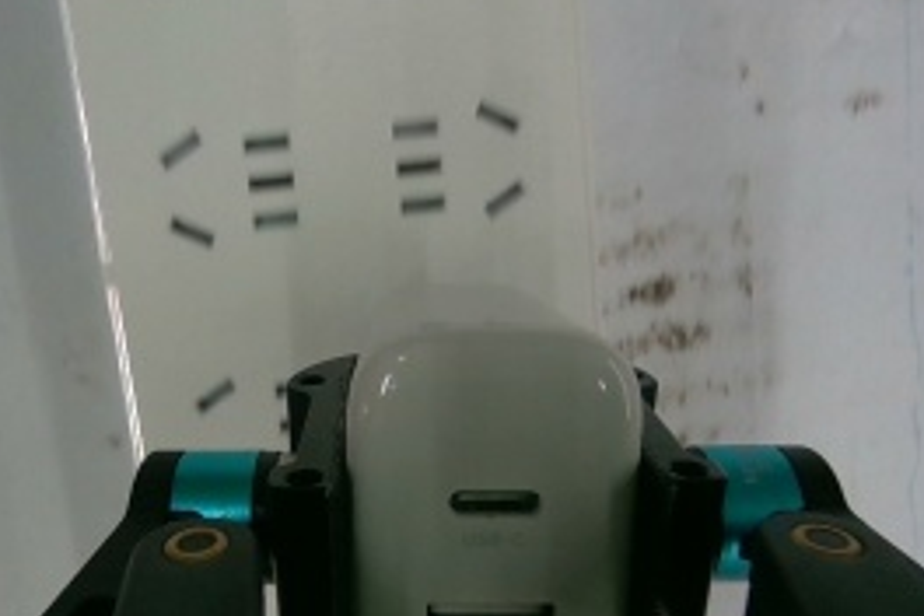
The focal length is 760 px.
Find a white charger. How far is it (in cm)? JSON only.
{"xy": [495, 400], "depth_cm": 7.6}
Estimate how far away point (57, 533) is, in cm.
16.4
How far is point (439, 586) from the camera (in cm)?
8.1
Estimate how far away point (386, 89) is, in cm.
12.8
